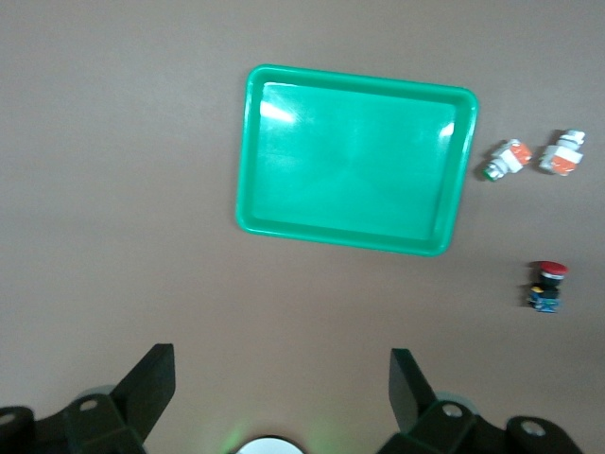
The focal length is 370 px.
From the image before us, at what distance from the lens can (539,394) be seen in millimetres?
656

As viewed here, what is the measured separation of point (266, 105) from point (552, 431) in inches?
21.17

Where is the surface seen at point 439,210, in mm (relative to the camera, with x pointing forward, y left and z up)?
(580, -212, 33)

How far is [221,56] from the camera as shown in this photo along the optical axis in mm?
545

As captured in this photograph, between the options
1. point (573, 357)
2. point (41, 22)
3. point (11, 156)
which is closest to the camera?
point (41, 22)

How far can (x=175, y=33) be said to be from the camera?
540mm

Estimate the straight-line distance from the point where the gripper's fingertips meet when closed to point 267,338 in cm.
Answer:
51.0

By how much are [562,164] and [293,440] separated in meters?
0.666

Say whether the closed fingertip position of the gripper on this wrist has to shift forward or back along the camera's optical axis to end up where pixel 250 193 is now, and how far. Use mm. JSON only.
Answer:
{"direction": "forward", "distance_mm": 426}

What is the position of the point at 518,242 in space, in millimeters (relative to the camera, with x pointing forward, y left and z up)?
(591, -346, -19)

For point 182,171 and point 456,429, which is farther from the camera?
point 182,171

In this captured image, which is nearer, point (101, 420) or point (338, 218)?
point (101, 420)

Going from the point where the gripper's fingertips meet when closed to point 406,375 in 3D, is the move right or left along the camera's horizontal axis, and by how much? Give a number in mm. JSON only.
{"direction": "right", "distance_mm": 45}

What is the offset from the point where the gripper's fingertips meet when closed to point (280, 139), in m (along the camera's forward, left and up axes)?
(0.405, 0.029, 0.204)

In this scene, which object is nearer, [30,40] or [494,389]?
[30,40]

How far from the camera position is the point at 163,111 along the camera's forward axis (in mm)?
568

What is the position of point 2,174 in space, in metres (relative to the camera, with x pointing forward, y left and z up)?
(0.605, 0.505, 0.094)

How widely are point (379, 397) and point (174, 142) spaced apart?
0.573 m

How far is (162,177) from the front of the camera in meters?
0.593

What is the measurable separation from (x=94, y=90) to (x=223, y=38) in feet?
0.721

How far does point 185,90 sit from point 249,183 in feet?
0.561

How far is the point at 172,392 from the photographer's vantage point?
0.489 feet

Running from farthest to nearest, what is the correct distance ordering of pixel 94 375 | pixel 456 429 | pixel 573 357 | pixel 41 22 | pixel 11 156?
pixel 94 375 > pixel 573 357 > pixel 11 156 > pixel 41 22 > pixel 456 429

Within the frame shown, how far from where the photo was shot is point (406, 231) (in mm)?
594

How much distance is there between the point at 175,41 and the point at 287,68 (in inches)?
6.97

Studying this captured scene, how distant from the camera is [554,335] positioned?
0.627 m

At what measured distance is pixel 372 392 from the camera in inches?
26.43
